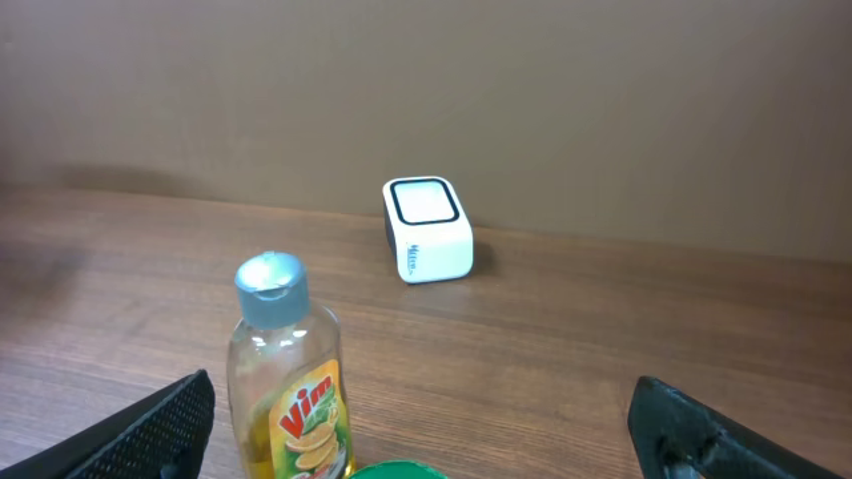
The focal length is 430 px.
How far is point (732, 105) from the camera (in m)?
0.496
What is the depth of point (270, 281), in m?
0.190
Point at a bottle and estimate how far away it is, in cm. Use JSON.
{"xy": [285, 370], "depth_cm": 20.0}
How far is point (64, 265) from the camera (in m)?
0.535
